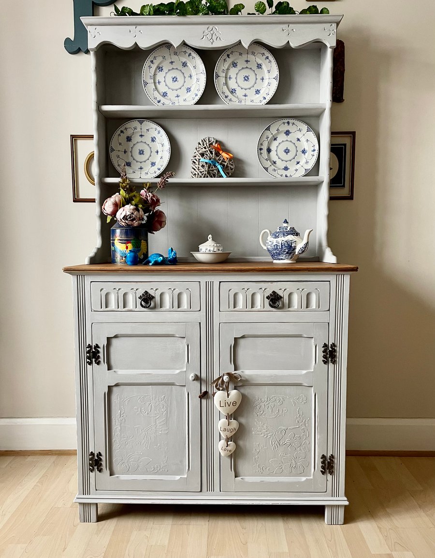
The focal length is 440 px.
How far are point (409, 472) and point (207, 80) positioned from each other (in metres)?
2.17

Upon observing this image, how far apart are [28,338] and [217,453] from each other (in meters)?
1.25

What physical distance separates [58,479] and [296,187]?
184 centimetres

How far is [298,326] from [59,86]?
5.57 ft

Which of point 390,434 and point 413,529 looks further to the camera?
point 390,434

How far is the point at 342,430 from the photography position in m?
1.73

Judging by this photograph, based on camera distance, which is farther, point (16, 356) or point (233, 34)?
point (16, 356)

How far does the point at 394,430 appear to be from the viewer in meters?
2.33

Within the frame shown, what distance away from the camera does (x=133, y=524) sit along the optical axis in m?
1.77

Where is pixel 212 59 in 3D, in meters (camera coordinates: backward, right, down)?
(-2.11, -0.02, -1.06)

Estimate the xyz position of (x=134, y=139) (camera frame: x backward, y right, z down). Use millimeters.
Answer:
(-2111, -401, -674)

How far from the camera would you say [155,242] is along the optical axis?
86.3 inches

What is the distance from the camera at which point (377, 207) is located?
7.35 ft

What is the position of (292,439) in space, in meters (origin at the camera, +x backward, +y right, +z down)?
(-1.74, 0.30, 0.64)

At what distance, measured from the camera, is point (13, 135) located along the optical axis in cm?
226

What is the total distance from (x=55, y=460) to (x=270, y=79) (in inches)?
86.9

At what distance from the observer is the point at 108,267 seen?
5.58ft

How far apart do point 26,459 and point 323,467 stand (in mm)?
1570

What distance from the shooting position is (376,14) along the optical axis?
2.15 meters

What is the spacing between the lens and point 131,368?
1.74 meters
